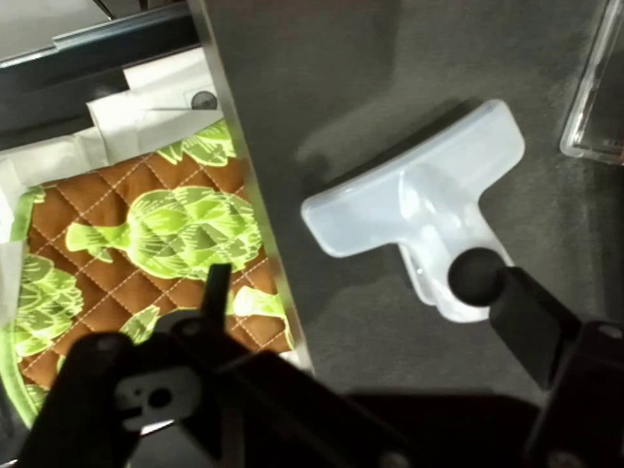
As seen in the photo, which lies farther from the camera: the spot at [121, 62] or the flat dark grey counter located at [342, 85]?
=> the spot at [121, 62]
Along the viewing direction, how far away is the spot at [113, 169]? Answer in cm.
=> around 24.2 cm
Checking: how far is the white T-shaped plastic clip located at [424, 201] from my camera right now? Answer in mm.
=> around 180 mm
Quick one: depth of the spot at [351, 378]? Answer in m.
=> around 0.224 m
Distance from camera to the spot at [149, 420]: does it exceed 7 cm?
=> yep
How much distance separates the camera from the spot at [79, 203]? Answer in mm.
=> around 235 mm
